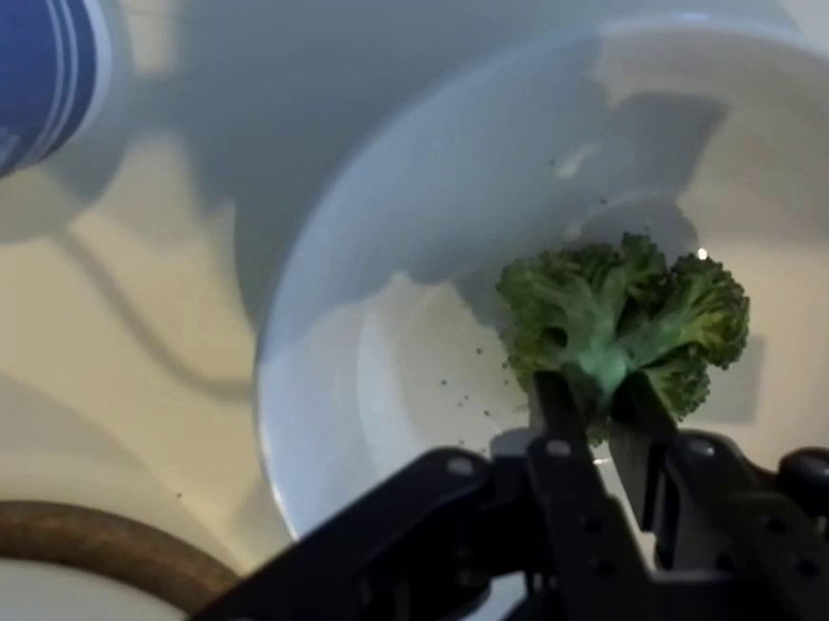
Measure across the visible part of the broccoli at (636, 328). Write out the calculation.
True span ≈ 6.4 cm
Edges: (509, 365), (747, 296)
Span in pixels = √((747 - 509)² + (365 - 296)²) = 248 px
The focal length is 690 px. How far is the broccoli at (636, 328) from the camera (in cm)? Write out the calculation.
Distance = focal length × true span / span in pixels = 690 × 6.4 / 248 = 17.8 cm
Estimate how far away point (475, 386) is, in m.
0.212
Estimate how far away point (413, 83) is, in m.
0.187
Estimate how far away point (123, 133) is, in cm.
18.7
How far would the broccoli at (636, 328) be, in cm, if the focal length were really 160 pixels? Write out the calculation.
Distance = focal length × true span / span in pixels = 160 × 6.4 / 248 = 4.1 cm
